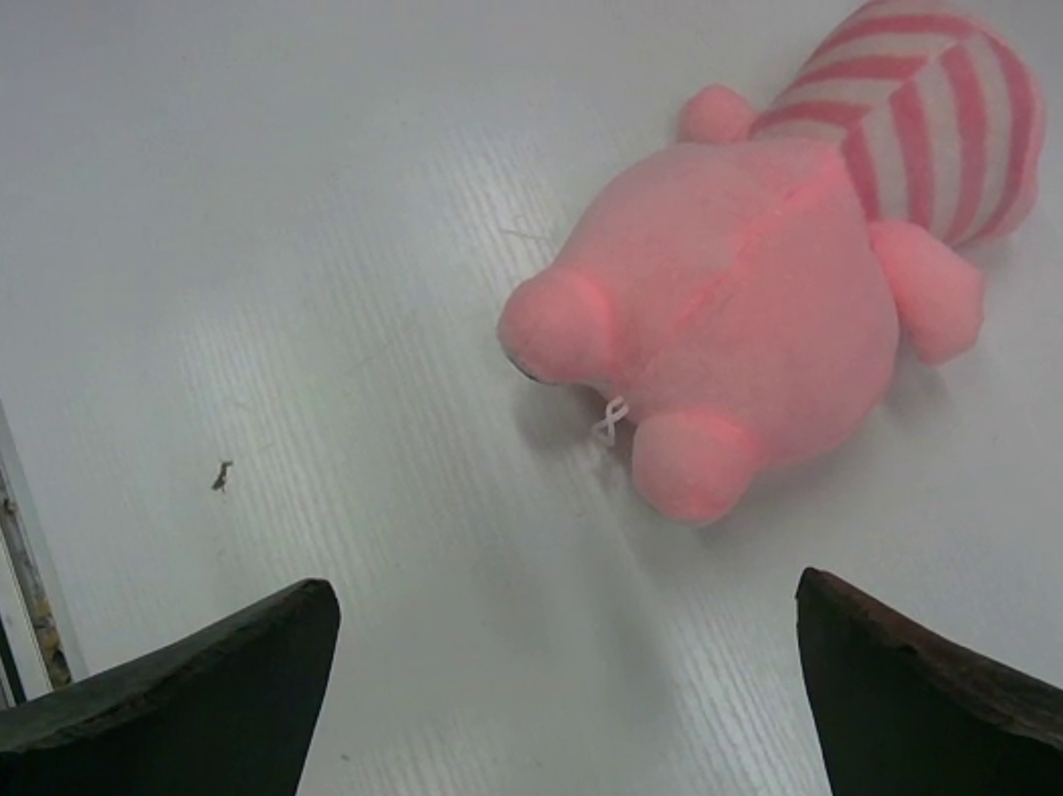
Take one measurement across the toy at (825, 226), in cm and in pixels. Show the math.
Physical span ≈ 16.7 cm
Endpoints: (629, 417), (1009, 49)
Span in pixels = √((1009 - 629)² + (417 - 49)²) = 529 px
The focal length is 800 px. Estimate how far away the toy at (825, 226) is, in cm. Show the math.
Distance from the camera = focal length · physical span / span in pixels = 800 · 16.7 / 529 = 25.3 cm
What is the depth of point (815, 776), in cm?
28.7
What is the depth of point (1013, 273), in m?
0.313
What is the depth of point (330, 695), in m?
0.292
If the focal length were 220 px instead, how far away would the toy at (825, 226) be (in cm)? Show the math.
Distance from the camera = focal length · physical span / span in pixels = 220 · 16.7 / 529 = 6.9 cm
